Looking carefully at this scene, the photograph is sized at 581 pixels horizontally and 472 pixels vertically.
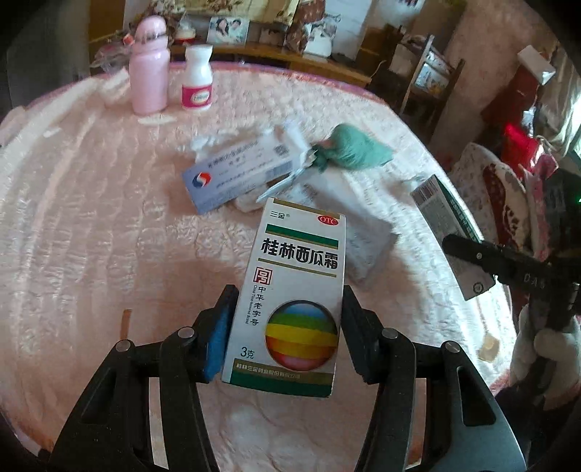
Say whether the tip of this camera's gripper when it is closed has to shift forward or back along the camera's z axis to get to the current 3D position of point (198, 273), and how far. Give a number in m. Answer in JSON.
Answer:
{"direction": "forward", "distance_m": 0.027}

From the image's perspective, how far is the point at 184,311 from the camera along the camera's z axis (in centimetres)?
13.9

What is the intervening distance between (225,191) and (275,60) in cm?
134.7

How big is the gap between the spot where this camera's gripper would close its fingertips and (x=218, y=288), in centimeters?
5.6

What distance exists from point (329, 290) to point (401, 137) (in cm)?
48.2

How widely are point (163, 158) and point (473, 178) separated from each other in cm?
108.5

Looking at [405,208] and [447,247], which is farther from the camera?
[405,208]

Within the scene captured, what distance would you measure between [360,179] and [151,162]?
0.847 ft

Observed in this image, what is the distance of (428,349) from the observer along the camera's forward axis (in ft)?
0.22

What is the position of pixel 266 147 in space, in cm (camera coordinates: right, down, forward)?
(-1.9, -8.2, 19.5)

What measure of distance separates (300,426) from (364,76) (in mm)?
1601

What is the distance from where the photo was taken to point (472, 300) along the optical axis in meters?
0.21

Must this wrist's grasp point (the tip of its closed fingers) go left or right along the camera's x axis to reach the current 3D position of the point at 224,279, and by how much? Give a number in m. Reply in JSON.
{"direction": "left", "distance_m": 0.046}

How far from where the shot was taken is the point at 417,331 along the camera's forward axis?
169 mm

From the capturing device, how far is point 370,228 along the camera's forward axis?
182mm

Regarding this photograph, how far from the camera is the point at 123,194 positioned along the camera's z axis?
179 millimetres

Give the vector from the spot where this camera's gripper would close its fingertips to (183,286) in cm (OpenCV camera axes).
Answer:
(-7.5, 0.1, 1.8)

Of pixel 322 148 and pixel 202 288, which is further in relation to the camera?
pixel 322 148

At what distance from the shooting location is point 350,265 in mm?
178

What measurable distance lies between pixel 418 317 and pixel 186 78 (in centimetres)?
41.7

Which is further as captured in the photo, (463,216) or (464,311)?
(464,311)

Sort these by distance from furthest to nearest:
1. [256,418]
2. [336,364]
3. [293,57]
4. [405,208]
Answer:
[293,57], [405,208], [336,364], [256,418]

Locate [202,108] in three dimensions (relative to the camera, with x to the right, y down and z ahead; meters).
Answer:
(-0.131, -0.201, 0.289)

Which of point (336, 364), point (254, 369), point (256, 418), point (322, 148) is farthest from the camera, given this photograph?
point (322, 148)

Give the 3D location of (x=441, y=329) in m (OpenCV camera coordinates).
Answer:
(0.159, 0.095, 0.175)

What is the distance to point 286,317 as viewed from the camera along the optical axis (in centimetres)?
9.4

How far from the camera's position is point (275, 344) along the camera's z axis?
8.7cm
